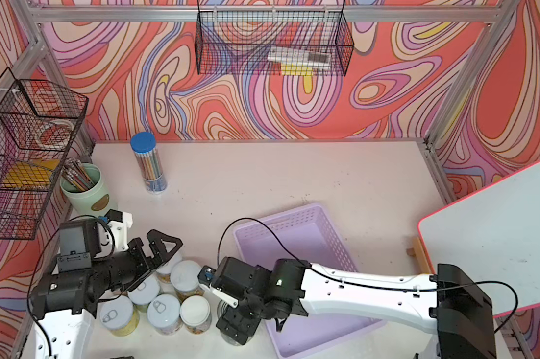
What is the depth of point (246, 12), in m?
0.89
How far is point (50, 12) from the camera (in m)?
0.91
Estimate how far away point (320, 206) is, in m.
0.97
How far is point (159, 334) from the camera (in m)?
0.83
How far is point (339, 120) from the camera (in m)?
1.21
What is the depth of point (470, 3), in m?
0.91
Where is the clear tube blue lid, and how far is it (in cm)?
(144, 144), 95.0 cm
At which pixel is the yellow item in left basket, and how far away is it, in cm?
(33, 174), 72.7 cm
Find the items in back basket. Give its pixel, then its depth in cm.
(294, 61), 92.2 cm
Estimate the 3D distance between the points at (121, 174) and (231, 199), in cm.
39.2
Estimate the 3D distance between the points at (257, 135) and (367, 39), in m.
0.46
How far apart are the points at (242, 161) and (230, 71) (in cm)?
31.0
